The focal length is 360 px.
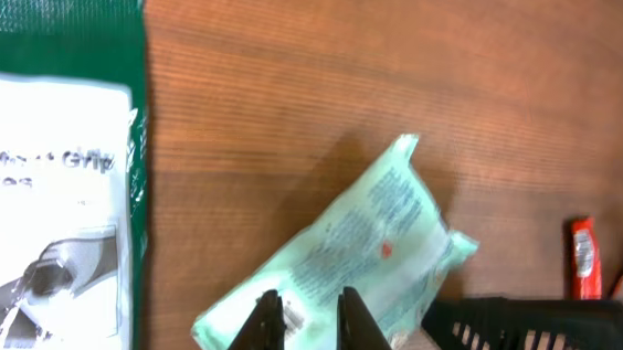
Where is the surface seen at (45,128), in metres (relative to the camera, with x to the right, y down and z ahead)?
(-0.087, -0.015, 0.117)

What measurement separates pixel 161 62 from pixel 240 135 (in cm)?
4.2

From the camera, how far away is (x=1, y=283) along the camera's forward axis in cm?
11.2

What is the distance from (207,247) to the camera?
153mm

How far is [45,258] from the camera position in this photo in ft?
0.382

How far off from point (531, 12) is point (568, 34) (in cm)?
4.3

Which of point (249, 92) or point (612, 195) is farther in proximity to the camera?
point (612, 195)

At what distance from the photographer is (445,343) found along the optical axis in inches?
6.41

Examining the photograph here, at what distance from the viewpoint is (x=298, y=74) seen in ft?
0.558

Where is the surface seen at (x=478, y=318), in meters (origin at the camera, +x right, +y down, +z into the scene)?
(0.074, 0.063, 0.155)

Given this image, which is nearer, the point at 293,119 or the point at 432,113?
the point at 293,119

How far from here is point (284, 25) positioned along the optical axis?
16.6cm

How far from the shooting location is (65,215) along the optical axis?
119mm

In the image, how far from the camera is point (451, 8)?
210mm

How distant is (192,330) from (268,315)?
0.299ft

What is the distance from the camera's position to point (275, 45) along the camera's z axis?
16.5 cm

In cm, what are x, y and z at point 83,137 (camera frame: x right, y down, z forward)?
(-7.8, -1.3, 12.2)

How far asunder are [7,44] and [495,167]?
0.248m

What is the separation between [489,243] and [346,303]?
0.592 ft

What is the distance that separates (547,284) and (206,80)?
26.9cm

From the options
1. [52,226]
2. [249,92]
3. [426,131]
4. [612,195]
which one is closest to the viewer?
[52,226]

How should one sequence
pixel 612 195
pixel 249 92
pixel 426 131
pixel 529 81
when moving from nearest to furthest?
pixel 249 92
pixel 426 131
pixel 529 81
pixel 612 195

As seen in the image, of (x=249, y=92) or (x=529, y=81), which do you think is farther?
(x=529, y=81)
